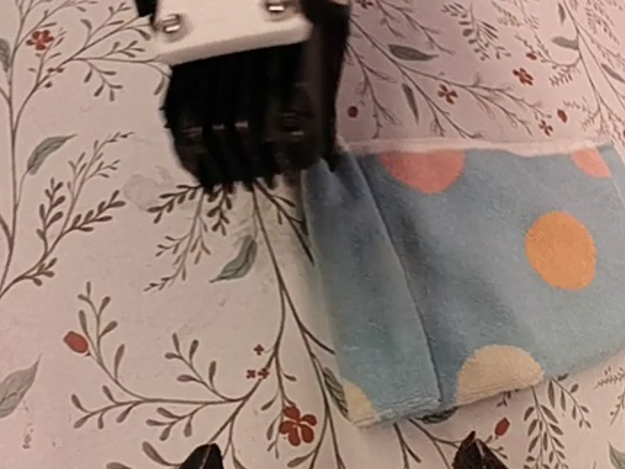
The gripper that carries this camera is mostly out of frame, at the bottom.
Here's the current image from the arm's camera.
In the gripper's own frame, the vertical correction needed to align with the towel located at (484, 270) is 3.2 cm down.
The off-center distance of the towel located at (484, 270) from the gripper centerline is 7.0 cm right.
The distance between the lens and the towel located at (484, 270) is 22.3 cm.
